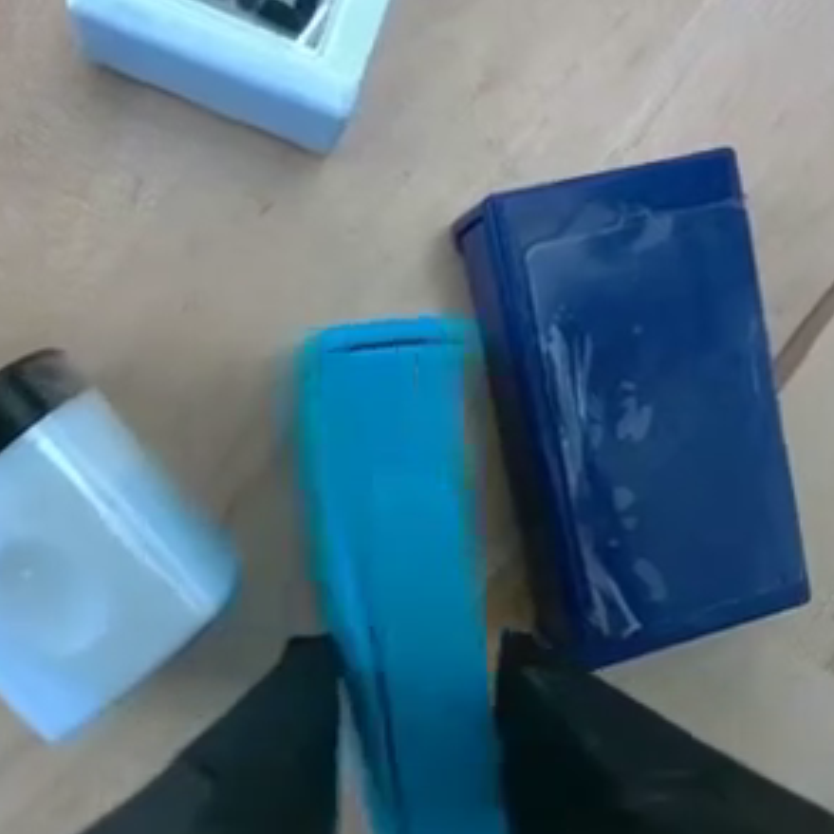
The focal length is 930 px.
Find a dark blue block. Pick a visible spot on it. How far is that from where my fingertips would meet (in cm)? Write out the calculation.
Where the fingertips would meet: pixel (421, 671), depth ≈ 11.0 cm
Dark blue block: pixel (607, 254), depth ≈ 11.2 cm
Forward = object depth - fingertip depth = 11.2 - 11.0 = 0.2 cm
Right of the fingertips ≈ 2.3 cm
Down from the fingertips ≈ -5.0 cm
Straight-line distance = √(forward² + right² + down²) = √(0.2² + 2.3² + (-5.0)²) = 5.5 cm
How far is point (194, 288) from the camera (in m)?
0.121
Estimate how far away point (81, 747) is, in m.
0.125
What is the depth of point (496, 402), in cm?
12.7
